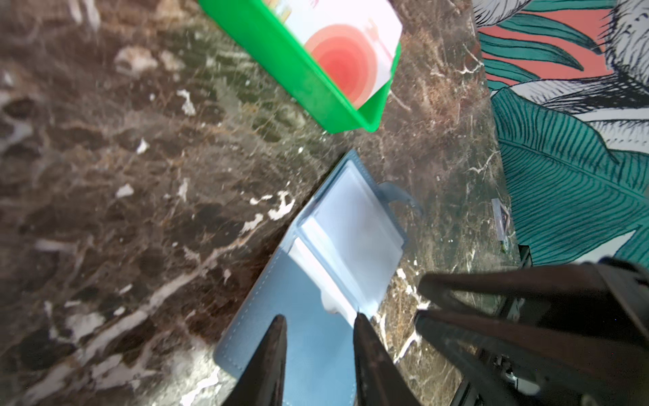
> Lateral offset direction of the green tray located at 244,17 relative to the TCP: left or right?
I'd say left.
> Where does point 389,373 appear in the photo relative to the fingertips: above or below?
In the photo, point 389,373 is below the fingertips.
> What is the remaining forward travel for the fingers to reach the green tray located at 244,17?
8.2 cm more.
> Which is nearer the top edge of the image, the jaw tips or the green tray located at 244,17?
The green tray located at 244,17 is closer to the top edge than the jaw tips.
